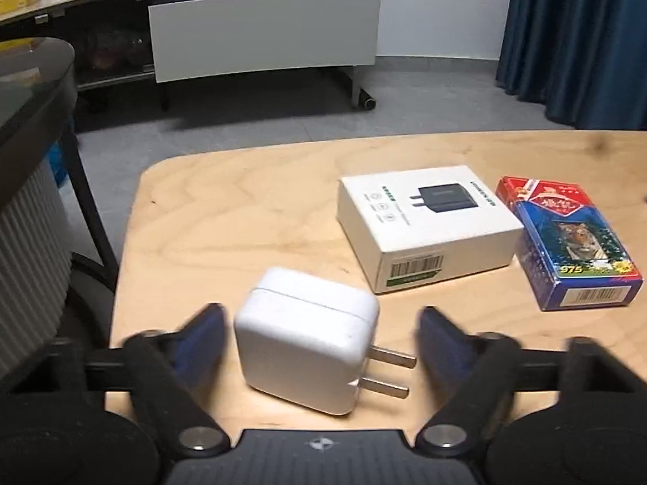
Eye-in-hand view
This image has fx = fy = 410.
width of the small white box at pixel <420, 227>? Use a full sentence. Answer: The small white box at pixel <420, 227> has a width of 8.0 cm.
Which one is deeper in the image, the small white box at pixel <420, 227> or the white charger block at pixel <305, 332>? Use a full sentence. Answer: Seen from the camera, of the white charger block at pixel <305, 332> and the small white box at pixel <420, 227> the further one is the small white box.
